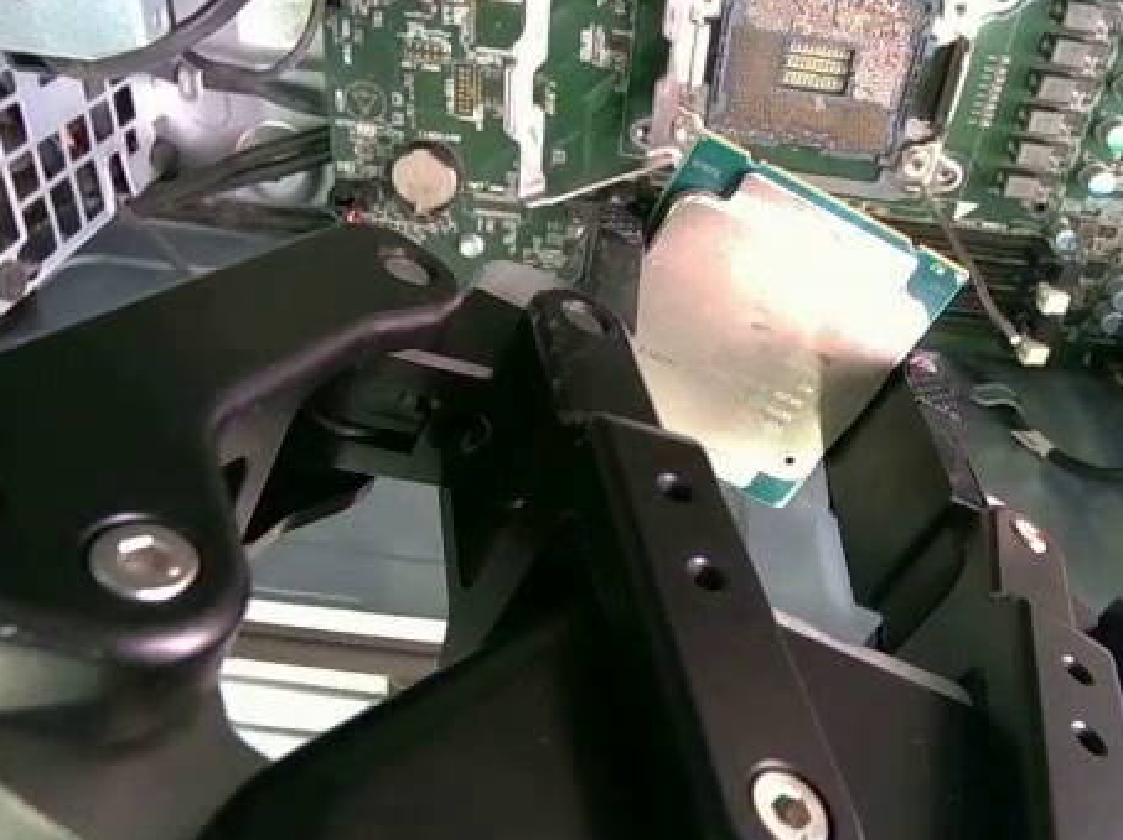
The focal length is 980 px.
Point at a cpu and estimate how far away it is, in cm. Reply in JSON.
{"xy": [769, 301], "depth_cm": 14.4}
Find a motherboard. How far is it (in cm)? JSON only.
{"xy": [435, 21], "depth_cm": 28.1}
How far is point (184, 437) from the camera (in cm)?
7.4
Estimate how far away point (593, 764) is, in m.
0.07
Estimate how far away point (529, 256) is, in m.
0.32
